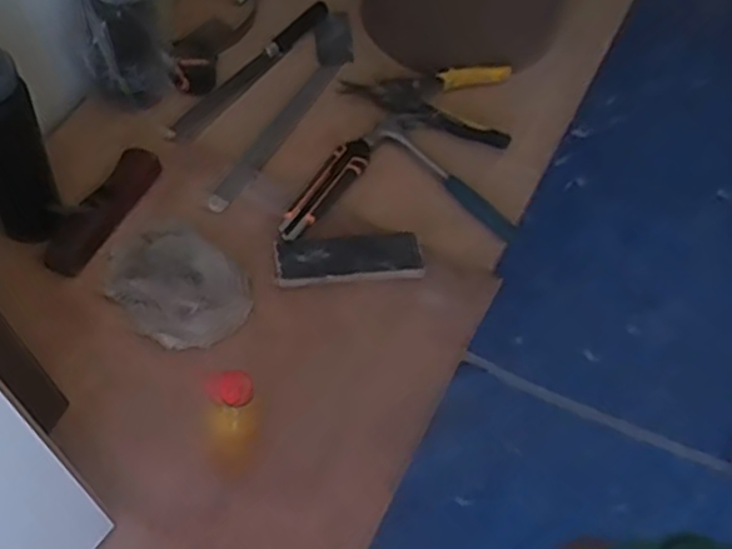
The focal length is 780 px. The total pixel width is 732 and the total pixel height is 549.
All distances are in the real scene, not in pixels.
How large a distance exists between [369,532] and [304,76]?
669 millimetres

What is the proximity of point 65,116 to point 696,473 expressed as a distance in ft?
4.313

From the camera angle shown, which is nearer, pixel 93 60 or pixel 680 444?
pixel 93 60

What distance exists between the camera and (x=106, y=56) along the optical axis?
39.09 inches

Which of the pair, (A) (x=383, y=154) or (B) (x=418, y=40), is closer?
(A) (x=383, y=154)

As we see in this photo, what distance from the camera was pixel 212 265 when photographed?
92.4 centimetres

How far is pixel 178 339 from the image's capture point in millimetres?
872

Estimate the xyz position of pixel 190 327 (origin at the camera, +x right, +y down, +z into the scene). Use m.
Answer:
(-0.203, 0.060, 0.881)

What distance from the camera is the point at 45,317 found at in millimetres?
874

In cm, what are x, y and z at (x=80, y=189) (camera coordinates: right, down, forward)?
(-36.9, -11.1, 98.2)

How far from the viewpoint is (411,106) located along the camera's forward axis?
1107mm

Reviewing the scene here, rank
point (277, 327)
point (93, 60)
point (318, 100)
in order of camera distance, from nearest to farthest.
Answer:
point (277, 327), point (93, 60), point (318, 100)

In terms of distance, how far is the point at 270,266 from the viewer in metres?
0.936

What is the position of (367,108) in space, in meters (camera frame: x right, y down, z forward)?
(-0.003, -0.224, 1.105)

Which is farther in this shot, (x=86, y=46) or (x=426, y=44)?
(x=426, y=44)

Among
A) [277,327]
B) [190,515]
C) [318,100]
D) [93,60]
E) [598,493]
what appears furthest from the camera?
[598,493]

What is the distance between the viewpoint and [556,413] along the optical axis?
5.257ft

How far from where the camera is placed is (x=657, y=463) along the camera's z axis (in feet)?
5.132

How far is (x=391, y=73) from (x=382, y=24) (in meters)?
0.129

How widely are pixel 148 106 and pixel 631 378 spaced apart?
1097 mm

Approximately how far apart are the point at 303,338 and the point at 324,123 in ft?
1.112

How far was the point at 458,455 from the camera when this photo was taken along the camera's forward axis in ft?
4.953

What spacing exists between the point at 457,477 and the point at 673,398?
468mm
